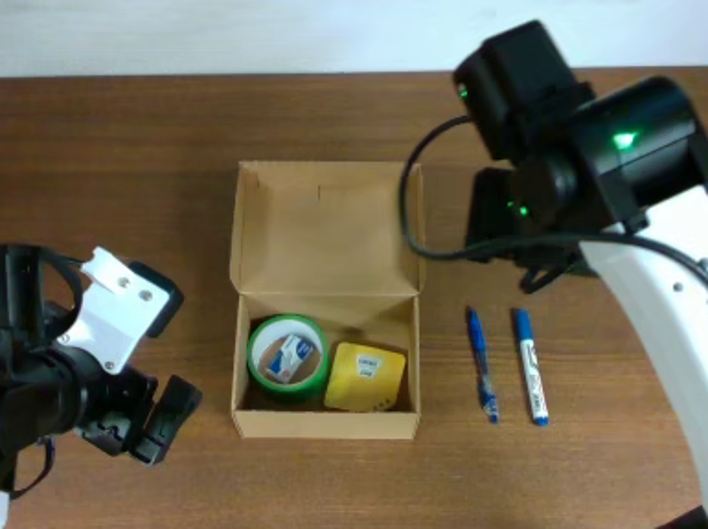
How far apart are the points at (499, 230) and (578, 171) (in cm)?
18.0
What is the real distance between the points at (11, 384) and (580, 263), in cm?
38.6
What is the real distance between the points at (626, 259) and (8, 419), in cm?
33.4
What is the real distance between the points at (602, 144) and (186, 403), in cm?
34.1
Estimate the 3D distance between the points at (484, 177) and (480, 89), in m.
0.11
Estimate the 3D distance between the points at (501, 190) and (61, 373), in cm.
33.1
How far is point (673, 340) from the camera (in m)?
0.43
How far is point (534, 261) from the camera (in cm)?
60.4
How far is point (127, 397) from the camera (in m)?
0.59
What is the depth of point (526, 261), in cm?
60.5
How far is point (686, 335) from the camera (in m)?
0.42
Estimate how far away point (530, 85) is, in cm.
48.7
